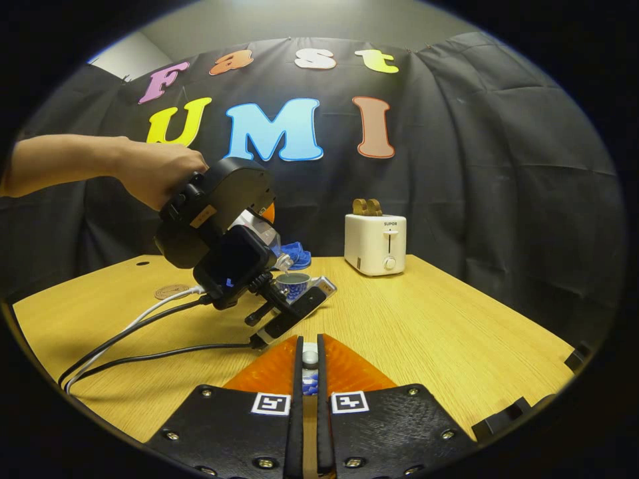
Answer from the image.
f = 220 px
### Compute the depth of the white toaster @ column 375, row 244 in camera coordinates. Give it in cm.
49.8

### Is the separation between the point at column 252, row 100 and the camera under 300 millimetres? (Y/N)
N

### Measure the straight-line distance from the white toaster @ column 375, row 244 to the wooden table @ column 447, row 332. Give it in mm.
297

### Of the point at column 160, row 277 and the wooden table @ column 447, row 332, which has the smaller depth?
wooden table @ column 447, row 332

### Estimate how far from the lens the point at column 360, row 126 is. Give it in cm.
67.7

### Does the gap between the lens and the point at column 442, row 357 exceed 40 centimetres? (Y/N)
N

